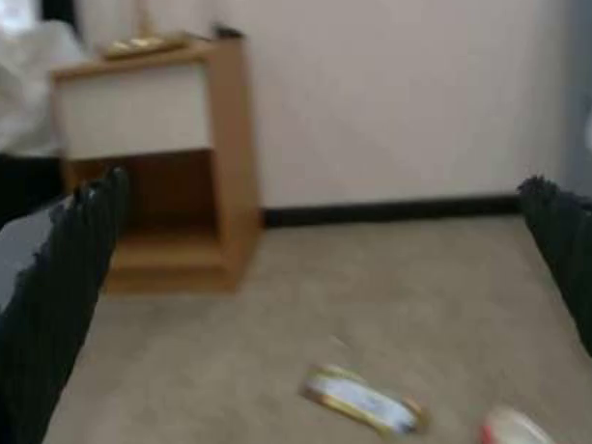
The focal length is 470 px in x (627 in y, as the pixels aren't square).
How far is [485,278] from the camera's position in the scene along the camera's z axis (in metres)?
1.073

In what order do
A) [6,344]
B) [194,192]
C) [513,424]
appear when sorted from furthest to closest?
[194,192] > [513,424] > [6,344]

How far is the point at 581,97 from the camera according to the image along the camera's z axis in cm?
108.5

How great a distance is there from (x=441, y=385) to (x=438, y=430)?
8.9cm

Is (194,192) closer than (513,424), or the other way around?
(513,424)

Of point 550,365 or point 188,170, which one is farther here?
point 188,170

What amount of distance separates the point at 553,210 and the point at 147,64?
102.0 cm

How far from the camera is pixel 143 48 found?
105.6 cm

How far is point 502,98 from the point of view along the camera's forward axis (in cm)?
124.1

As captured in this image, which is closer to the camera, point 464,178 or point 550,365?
point 550,365

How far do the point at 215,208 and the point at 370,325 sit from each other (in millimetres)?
604

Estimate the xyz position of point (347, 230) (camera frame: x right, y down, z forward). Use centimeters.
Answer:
(14.6, 1.6, 136.1)

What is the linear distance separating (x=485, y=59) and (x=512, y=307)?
0.518 meters

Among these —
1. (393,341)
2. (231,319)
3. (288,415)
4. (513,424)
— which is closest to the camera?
(513,424)

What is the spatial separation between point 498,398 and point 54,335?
81.4 cm

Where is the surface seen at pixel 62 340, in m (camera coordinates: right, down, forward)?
(-0.044, 0.017, 0.087)

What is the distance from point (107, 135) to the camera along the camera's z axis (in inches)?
42.34

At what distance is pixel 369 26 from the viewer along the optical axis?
49.27 inches

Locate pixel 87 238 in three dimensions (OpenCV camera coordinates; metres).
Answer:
(-0.044, 0.003, 0.096)

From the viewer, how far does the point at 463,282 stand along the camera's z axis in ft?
3.506

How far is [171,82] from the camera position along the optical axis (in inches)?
40.15

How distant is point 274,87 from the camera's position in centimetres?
133.4

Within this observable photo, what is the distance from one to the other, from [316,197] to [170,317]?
513 mm
